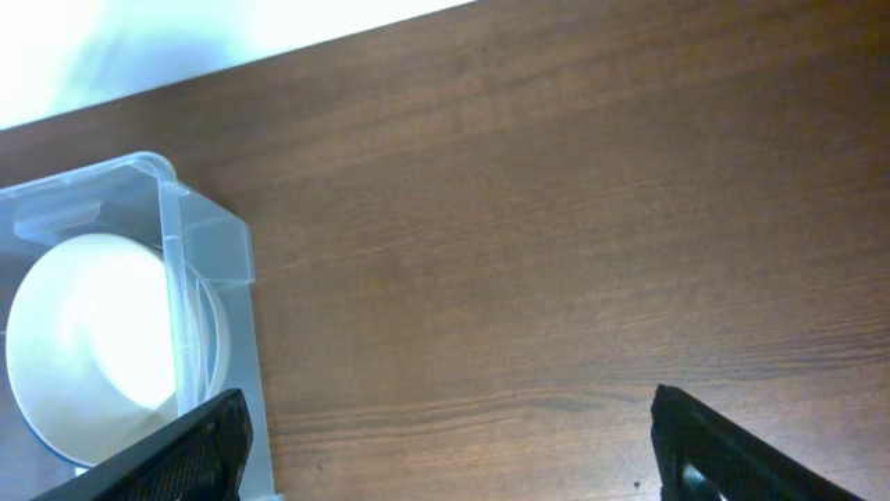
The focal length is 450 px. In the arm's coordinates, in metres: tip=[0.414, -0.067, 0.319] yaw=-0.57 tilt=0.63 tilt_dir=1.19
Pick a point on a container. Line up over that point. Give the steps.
Container: pixel (121, 196)
Going straight down, the gripper lands at: (492, 354)
Gap right in the image ≈ -0.314 m
Gap up in the image ≈ 0.132 m
Image right, in the arm's axes = (cos(yaw), sin(yaw)) = (cos(-0.57), sin(-0.57)) = (0.842, -0.540)
Image up, in the arm's axes = (-sin(yaw), cos(yaw)) = (0.540, 0.842)
Move = gap right × image right + gap up × image up = -0.314 × (0.842, -0.540) + 0.132 × (0.540, 0.842) = (-0.193, 0.281) m
Target = tip + move = (0.414, -0.067) + (-0.193, 0.281) = (0.221, 0.214) m
Length of the move = √((-0.193)² + 0.281²) = 0.341 m
Lined up before the move (within 0.02 m)? 0.341 ≥ 0.02, so no
